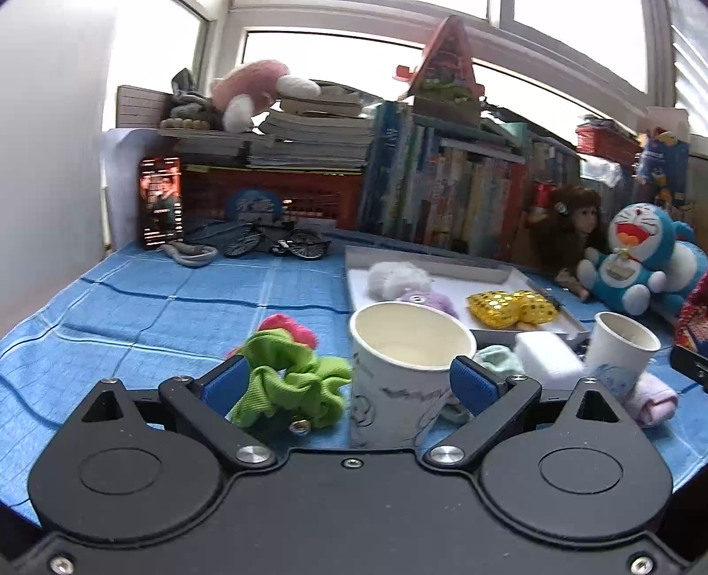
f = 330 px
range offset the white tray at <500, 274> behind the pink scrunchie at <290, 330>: 30.5 cm
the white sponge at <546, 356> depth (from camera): 24.0 cm
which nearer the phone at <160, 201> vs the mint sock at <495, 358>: The mint sock
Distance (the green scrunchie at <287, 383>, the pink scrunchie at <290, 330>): 4.4 cm
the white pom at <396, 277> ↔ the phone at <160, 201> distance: 41.1 cm
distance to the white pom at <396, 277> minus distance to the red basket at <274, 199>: -18.2 cm
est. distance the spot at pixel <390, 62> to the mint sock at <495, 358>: 77.1 cm
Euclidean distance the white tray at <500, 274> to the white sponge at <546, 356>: 32.0 cm
